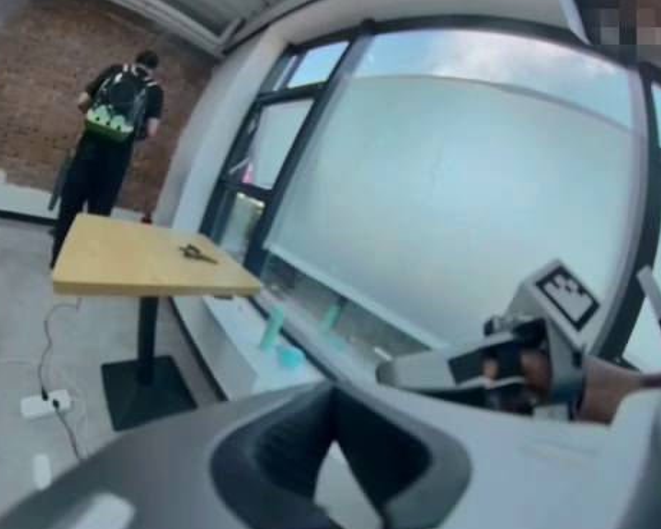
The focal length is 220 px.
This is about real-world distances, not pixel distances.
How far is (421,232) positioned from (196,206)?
190.8 cm

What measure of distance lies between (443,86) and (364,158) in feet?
1.941

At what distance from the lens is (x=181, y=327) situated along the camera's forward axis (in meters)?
1.289

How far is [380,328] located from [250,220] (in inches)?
62.09

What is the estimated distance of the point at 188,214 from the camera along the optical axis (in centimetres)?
176.7

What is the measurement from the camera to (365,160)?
109.2 cm

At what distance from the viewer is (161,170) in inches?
87.67

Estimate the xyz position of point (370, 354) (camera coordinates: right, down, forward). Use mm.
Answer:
(202, 457, 1039)

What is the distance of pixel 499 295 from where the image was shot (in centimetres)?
69.8

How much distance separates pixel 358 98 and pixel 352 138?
0.320 meters

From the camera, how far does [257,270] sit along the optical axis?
1.422 meters

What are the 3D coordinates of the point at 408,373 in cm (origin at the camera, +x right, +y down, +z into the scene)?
(5.2, 7.2, 13.0)

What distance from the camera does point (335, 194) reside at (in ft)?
3.852

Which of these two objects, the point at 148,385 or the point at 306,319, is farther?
the point at 306,319

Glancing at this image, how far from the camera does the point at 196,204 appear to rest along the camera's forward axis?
5.846ft

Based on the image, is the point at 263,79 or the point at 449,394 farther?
the point at 263,79

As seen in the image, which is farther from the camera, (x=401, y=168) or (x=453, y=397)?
(x=401, y=168)

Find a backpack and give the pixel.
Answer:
[121, 124]
